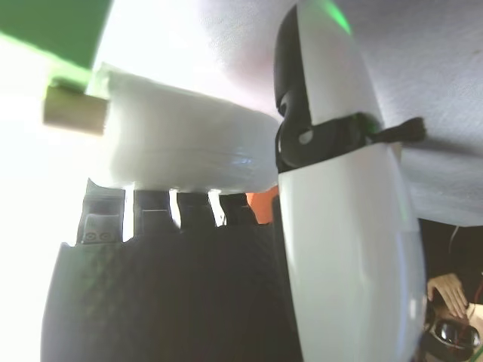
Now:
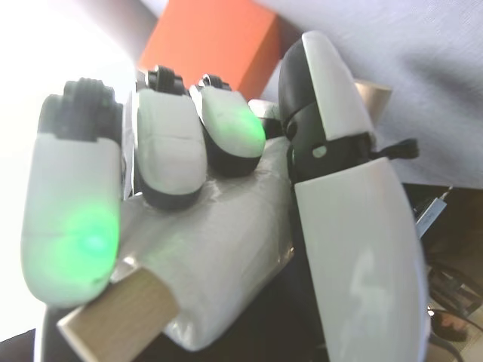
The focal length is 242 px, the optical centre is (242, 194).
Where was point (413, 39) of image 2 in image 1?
[405, 104]
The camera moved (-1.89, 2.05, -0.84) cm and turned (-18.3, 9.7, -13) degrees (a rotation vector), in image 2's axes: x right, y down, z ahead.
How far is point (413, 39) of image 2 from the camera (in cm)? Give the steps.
Same point in image 1: (405, 104)
Lens distortion: too large to triangulate
Estimated depth ≈ 14.7 cm
